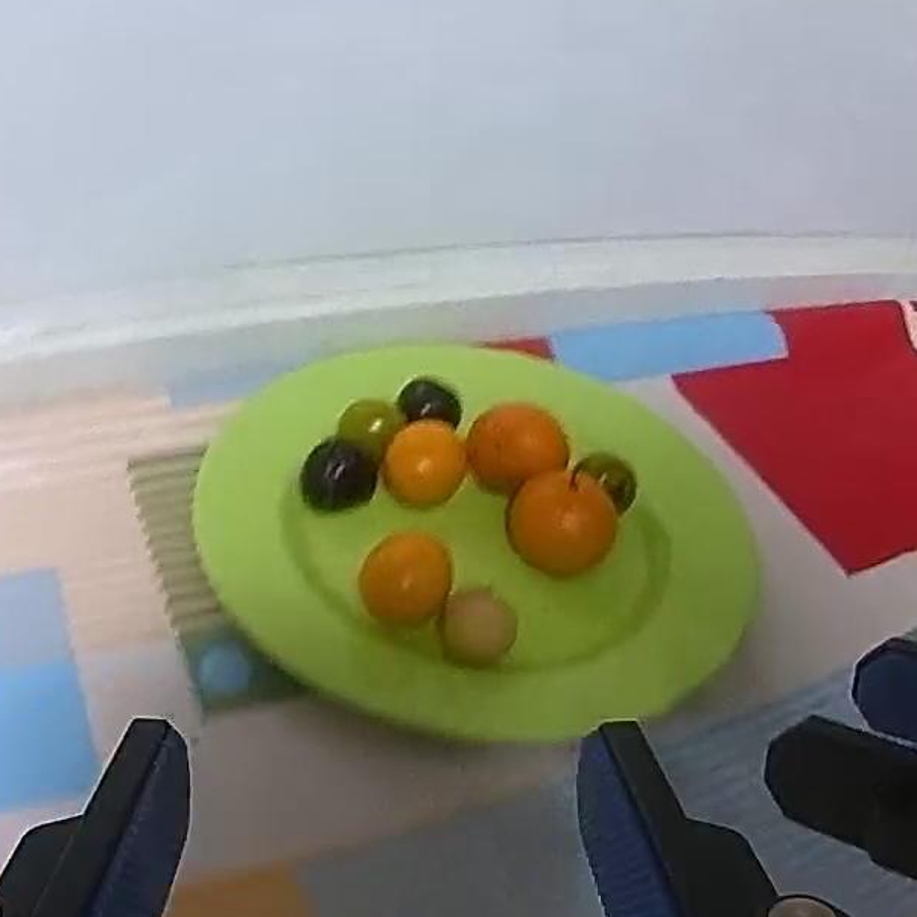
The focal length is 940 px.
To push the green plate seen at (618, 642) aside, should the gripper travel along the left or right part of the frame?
right
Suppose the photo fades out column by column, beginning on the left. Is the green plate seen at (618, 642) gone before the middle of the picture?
no
